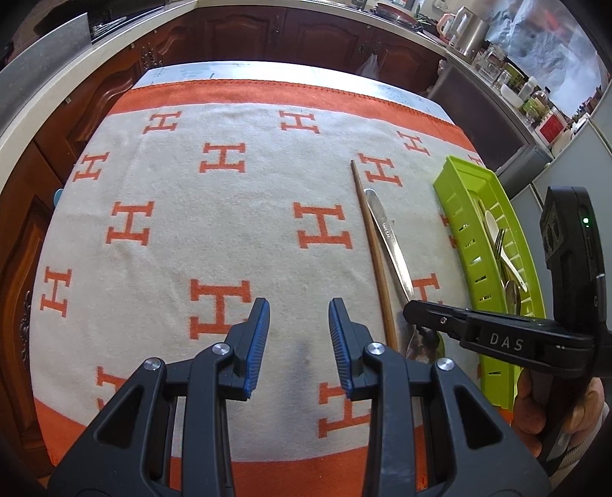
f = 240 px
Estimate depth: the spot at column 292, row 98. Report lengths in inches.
approx. 11.4 inches
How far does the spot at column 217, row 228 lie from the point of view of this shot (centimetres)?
approx. 18.3 centimetres
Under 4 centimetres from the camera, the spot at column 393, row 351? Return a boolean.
false
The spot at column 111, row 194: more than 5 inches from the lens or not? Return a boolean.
true
